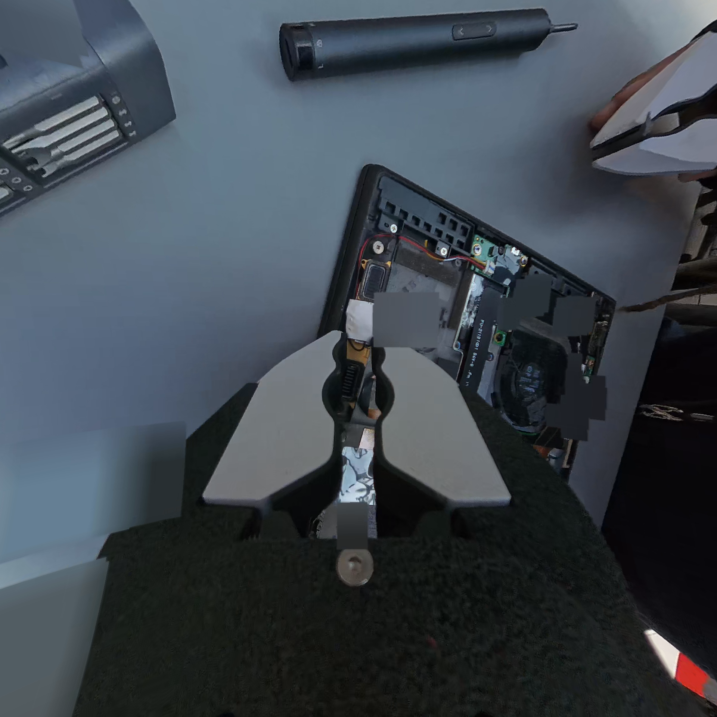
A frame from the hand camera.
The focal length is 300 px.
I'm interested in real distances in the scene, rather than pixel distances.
the spot at pixel (x=634, y=102) to the spot at pixel (x=31, y=236) straight line: 0.29 metres
Euclidean the spot at pixel (x=610, y=469)–the spot at pixel (x=643, y=593): 0.10 metres
more distant: the spot at pixel (x=556, y=200) or the spot at pixel (x=610, y=469): the spot at pixel (x=610, y=469)
distance the spot at pixel (x=157, y=227) to the spot at pixel (x=556, y=200): 0.24 metres
less depth (the spot at pixel (x=643, y=593) vs the spot at pixel (x=591, y=182)): the spot at pixel (x=591, y=182)
farther one between the spot at pixel (x=157, y=227) and the spot at pixel (x=634, y=102): the spot at pixel (x=634, y=102)
